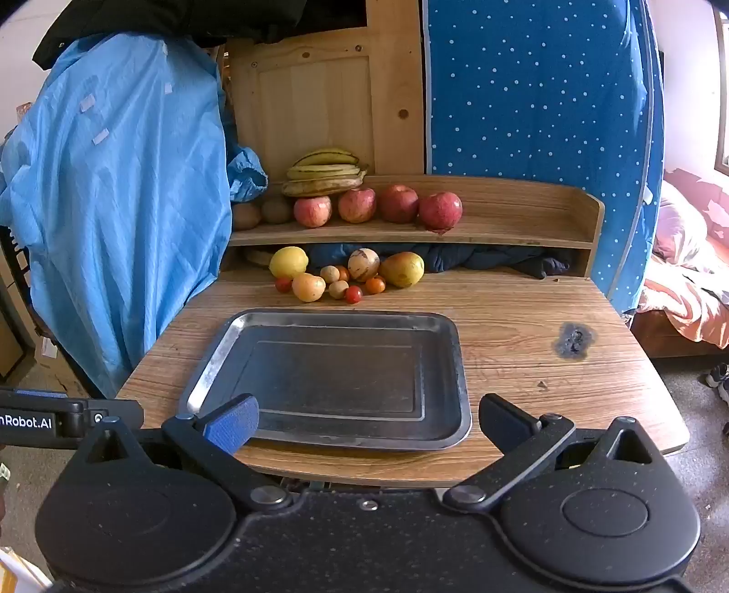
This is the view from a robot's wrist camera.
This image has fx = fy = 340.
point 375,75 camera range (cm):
47.9
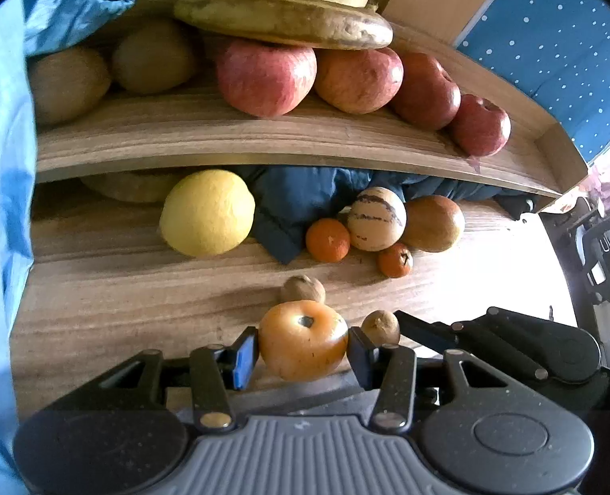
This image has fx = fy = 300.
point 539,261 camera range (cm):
34.3
